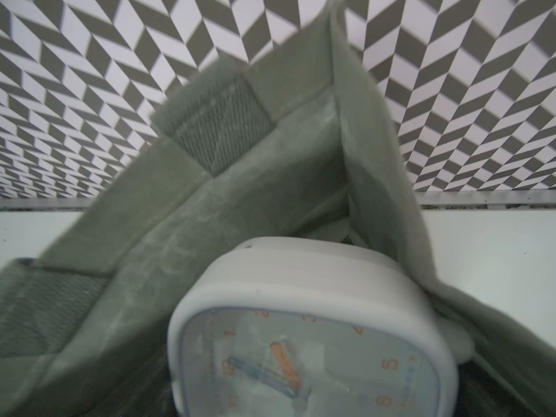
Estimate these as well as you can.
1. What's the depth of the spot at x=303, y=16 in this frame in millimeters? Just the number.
174
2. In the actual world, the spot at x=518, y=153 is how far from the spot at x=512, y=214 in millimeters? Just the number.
112
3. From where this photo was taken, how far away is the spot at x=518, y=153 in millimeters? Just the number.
272
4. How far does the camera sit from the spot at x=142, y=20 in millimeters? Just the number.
189
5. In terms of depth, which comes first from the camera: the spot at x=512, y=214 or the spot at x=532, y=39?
spot at x=532, y=39
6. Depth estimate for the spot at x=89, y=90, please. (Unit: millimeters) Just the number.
259
